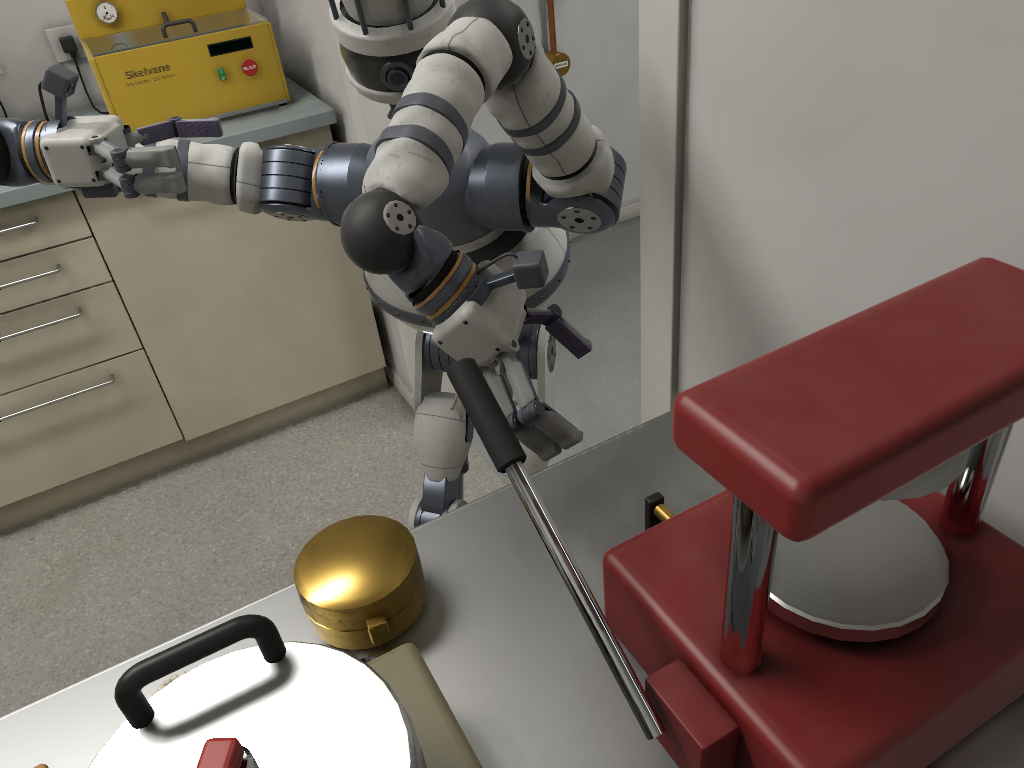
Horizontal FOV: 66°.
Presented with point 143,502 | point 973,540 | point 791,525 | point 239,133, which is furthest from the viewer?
point 143,502

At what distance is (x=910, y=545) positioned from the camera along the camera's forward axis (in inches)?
21.45

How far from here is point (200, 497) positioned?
2.198m

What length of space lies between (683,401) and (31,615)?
6.645 ft

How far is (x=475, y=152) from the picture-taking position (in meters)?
1.043

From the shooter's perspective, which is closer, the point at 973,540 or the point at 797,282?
the point at 973,540

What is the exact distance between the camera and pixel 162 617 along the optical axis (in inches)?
73.42

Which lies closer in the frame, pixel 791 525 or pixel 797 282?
pixel 791 525

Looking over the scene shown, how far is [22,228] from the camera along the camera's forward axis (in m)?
1.759

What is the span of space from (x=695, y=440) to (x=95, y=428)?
2.068 meters

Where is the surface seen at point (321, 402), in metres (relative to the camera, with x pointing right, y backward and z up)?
(-0.593, -2.454, -0.058)

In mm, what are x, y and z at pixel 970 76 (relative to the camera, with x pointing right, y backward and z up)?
(323, -555, 217)

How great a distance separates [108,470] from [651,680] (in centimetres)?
209.3

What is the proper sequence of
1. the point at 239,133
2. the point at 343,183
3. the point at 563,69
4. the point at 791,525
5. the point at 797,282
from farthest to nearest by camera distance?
the point at 563,69 > the point at 239,133 > the point at 343,183 > the point at 797,282 > the point at 791,525

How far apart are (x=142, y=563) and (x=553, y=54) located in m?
2.089

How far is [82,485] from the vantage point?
220.3 cm

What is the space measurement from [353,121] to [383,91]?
100.1 centimetres

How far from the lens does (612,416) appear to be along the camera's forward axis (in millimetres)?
2305

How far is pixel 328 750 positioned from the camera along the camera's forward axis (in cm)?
38.0

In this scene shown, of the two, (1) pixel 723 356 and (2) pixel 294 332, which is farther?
(2) pixel 294 332

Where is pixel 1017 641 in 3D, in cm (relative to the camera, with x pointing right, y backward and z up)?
(32.5, -50.7, -16.6)

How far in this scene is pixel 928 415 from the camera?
0.390 meters

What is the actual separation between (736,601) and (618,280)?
100.57 inches
